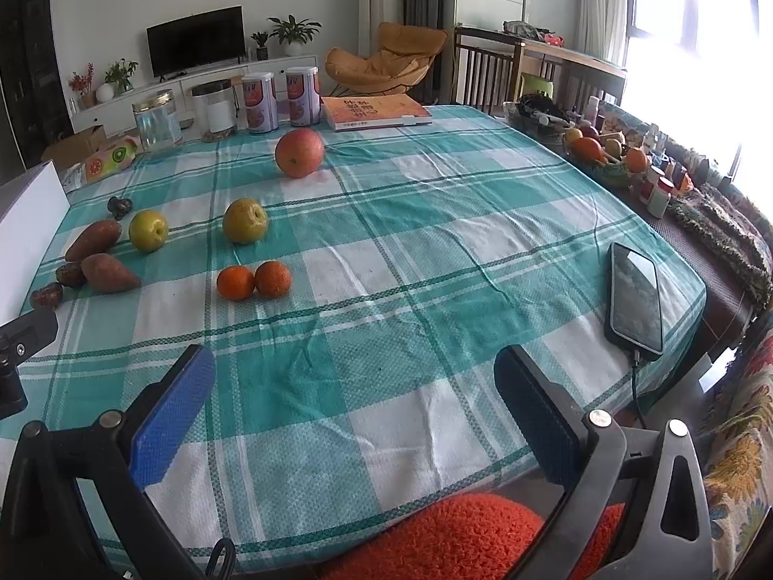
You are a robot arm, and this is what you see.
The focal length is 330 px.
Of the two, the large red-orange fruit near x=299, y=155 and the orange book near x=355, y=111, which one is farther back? the orange book
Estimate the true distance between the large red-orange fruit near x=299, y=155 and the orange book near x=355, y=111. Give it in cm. 25.6 centimeters
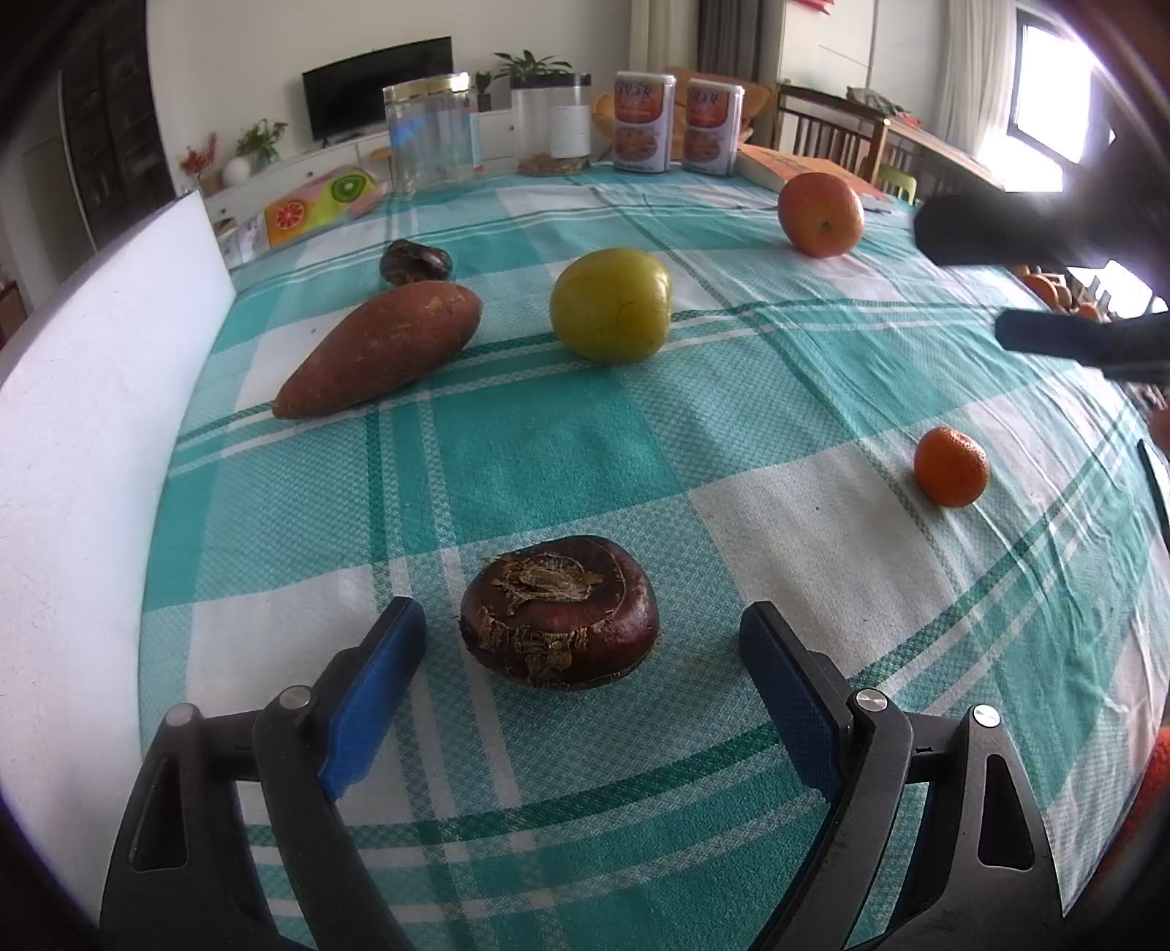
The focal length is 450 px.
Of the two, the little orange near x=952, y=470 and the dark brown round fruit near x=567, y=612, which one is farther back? the little orange
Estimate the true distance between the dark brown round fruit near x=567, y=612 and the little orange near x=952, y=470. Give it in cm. 14.6 centimeters
